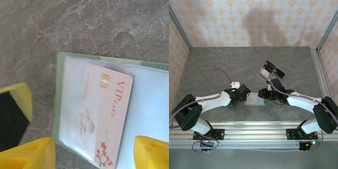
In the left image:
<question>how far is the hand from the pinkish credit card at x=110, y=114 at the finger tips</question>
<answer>It measures 67 millimeters.</answer>
